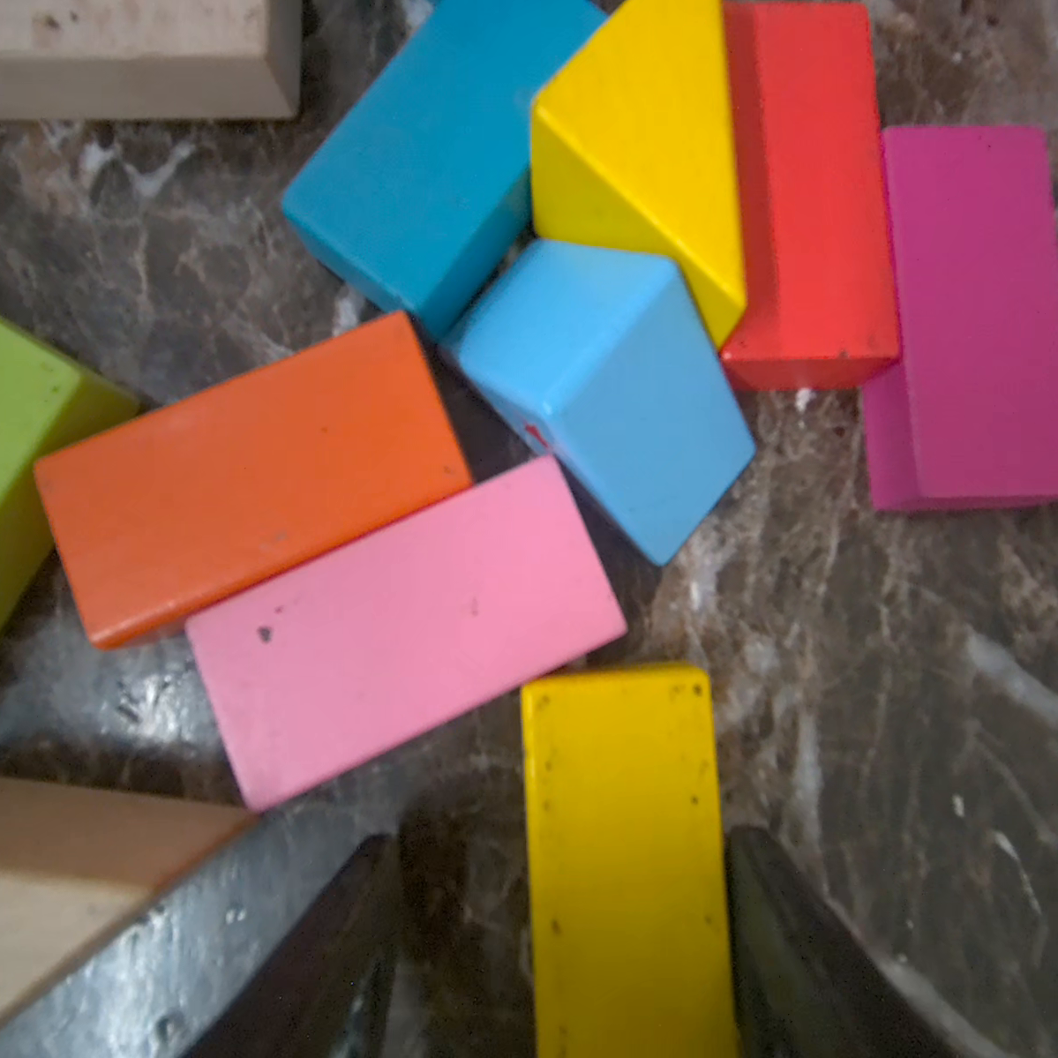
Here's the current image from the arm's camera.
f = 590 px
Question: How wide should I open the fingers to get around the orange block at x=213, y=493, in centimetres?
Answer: 2.9

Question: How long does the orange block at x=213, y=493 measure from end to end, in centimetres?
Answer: 6.0

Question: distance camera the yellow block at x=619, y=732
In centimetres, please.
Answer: 8.8

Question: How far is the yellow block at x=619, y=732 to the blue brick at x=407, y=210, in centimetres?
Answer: 8.4

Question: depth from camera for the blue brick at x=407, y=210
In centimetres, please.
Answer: 9.6

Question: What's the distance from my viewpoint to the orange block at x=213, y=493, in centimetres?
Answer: 9.0

